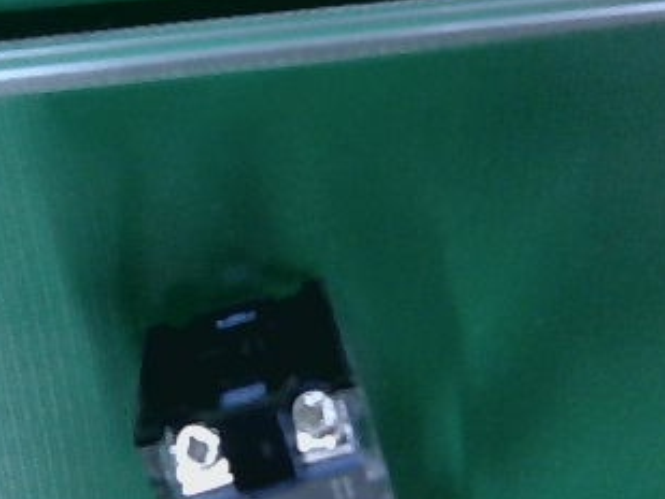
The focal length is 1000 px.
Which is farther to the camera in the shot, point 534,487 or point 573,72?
point 534,487

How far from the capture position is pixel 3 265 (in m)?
0.142

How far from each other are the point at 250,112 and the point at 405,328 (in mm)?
42

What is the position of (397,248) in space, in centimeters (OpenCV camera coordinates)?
(0.9, 0.0, 15.0)

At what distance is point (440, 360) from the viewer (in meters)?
0.159

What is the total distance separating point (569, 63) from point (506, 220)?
24 millimetres

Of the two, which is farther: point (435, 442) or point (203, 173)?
point (435, 442)

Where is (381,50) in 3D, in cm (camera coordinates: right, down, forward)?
(0.7, -2.7, 13.9)

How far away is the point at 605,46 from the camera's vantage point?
0.143 meters

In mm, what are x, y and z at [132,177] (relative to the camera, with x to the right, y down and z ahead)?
(-28, -10, 140)

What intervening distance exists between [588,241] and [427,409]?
3.6 centimetres

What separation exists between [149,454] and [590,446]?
0.244 ft

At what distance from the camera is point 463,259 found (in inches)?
6.01

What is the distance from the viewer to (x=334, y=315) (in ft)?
0.479

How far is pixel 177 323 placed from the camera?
150 mm

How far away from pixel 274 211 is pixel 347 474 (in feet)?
0.125

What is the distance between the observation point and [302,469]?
13.5 cm

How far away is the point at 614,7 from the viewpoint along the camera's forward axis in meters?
0.142

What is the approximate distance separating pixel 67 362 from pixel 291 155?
0.153 ft

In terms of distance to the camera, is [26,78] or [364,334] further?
[364,334]

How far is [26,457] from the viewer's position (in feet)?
0.506
